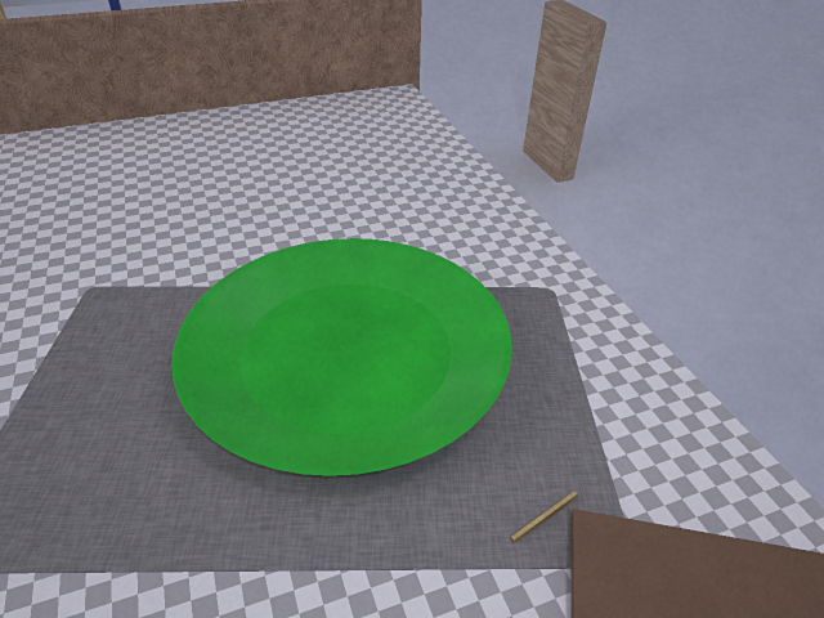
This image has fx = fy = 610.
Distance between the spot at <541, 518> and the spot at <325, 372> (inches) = 7.4
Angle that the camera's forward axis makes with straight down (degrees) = 49
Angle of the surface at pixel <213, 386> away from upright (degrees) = 68
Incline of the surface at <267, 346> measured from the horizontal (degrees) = 0
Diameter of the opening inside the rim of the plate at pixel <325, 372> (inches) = 9.9
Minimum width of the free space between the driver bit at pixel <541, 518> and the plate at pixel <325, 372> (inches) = 2.6
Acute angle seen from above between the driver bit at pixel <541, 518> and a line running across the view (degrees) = 35
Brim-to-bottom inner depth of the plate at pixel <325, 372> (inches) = 0.7
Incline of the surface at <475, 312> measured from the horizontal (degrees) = 23
